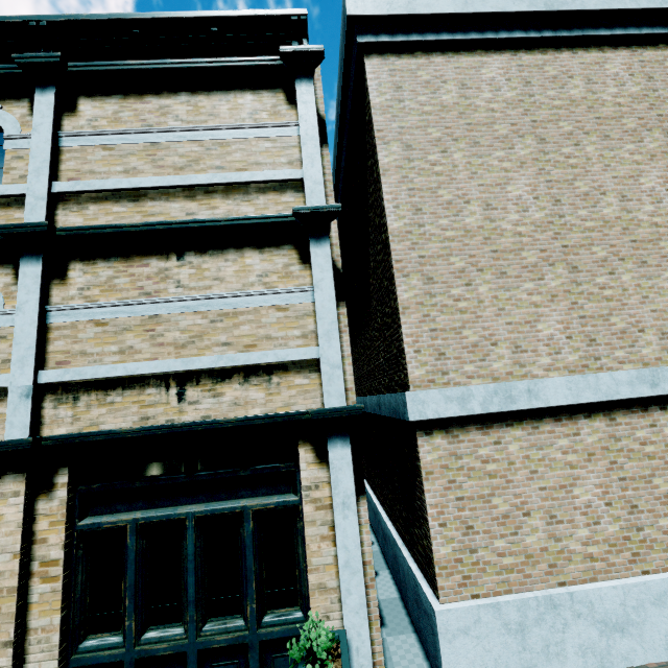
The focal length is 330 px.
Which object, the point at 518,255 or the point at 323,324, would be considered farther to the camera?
the point at 518,255

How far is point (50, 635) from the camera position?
391 cm

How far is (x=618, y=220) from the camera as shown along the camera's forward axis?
5.41 metres

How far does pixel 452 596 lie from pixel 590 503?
2241mm

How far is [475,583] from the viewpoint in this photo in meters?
4.27

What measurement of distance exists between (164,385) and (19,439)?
1.65 meters

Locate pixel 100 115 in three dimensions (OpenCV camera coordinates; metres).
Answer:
(-3.70, -3.47, 5.30)

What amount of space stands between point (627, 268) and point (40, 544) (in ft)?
29.7

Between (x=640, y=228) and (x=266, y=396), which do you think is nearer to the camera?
(x=266, y=396)

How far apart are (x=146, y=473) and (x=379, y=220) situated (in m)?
5.18

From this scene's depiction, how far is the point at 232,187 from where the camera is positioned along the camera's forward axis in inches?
203

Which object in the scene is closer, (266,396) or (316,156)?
(266,396)

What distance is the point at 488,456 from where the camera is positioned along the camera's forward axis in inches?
180

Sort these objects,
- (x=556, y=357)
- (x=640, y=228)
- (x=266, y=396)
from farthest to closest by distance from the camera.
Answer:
(x=640, y=228)
(x=556, y=357)
(x=266, y=396)

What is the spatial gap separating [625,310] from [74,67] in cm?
934

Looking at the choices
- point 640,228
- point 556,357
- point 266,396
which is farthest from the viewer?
point 640,228

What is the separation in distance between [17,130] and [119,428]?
491cm

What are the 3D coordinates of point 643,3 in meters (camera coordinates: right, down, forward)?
(5.57, -5.95, 6.01)

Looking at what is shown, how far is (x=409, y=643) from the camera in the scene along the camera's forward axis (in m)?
5.05

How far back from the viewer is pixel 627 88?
19.5 ft

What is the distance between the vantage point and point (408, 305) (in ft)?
16.3

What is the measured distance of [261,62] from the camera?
214 inches

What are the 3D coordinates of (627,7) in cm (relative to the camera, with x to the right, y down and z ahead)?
(525, -583, 597)
